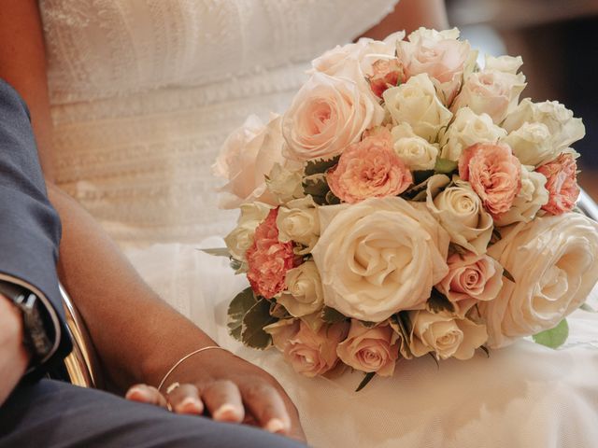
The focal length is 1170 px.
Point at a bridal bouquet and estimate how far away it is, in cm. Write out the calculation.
Position in the image: (407, 210)
Opposite edges: (228, 252), (576, 171)
Size in pixels = √((576 − 228)² + (252 − 171)²) = 357 px
Real size ≈ 23.5 cm
Distance from the camera = focal length × real size ÷ size in pixels = 1170 × 23.5 ÷ 357 = 77.0 cm
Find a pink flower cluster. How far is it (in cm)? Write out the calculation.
Position in the image: (269, 259)
Opposite edges: (267, 298), (272, 209)
Size in pixels = √((272 − 267)² + (298 − 209)²) = 89 px
Real size ≈ 6.0 cm
Distance from the camera = focal length × real size ÷ size in pixels = 1170 × 6.0 ÷ 89 = 78.9 cm
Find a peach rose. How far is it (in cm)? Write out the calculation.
Position in the image: (327, 118)
Opposite edges: (285, 147), (373, 95)
Size in pixels = √((373 − 285)² + (147 − 95)²) = 102 px
Real size ≈ 6.8 cm
Distance from the camera = focal length × real size ÷ size in pixels = 1170 × 6.8 ÷ 102 = 78.0 cm
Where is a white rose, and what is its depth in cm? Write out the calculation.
Position in the image: (379, 257)
Opposite edges: (318, 269), (448, 243)
Size in pixels = √((448 − 318)² + (269 − 243)²) = 133 px
Real size ≈ 8.4 cm
Distance from the camera = focal length × real size ÷ size in pixels = 1170 × 8.4 ÷ 133 = 73.9 cm
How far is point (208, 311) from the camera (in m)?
0.900
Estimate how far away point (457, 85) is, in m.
0.795
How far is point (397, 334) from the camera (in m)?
0.774
